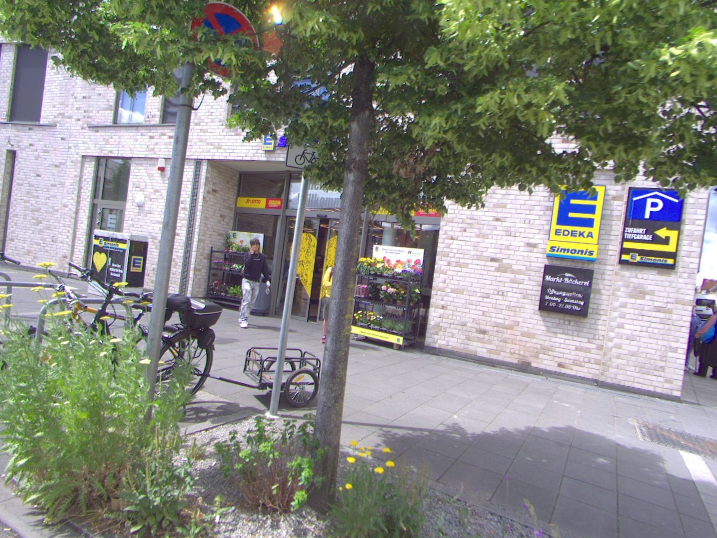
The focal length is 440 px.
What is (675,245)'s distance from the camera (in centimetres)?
707

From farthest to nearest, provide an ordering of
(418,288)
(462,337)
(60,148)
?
(60,148) > (418,288) > (462,337)

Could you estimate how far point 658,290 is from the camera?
7.14 meters

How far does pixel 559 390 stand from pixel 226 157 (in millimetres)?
8933

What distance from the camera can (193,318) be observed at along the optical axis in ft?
12.9

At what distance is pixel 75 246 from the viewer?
13547 millimetres

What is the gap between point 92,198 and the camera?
1341 cm

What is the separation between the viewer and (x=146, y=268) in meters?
12.0

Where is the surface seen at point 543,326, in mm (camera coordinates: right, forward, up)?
(3332, 7899, -991)

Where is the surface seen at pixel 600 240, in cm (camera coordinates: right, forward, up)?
(417, 756, 47)

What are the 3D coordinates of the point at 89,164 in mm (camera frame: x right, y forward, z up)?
(-8100, 13507, 3018)

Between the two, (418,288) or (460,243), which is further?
(418,288)

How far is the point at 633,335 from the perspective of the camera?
7246 mm

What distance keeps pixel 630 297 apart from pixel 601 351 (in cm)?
99

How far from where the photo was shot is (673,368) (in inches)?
275

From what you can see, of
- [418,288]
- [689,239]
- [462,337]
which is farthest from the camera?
[418,288]

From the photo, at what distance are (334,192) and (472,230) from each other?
5397 mm

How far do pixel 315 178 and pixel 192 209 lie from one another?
904 cm

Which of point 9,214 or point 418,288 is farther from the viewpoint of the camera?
point 9,214

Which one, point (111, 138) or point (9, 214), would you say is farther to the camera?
point (9, 214)

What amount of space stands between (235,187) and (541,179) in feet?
37.4

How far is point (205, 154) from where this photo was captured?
37.7ft

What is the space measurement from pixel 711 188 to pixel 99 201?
14.6m
